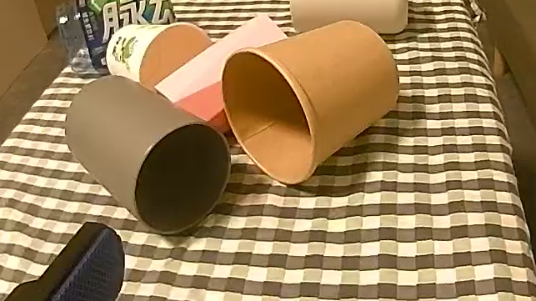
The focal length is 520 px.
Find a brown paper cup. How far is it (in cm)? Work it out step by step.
Location: (328, 102)
Edge pixels: (295, 36), (330, 155)
Apparent span = sqrt((330 - 295)^2 + (155 - 36)^2) = 124 px
Physical span ≈ 7.3 cm
Depth = focal length * physical span / apparent span = 520 * 7.3 / 124 = 30.6 cm
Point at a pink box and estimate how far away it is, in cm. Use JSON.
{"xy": [194, 87], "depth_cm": 33.1}
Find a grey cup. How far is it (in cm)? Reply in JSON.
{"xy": [166, 166], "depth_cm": 30.8}
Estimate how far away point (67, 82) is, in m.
0.433
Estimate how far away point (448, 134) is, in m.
0.347
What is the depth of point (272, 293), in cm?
24.8
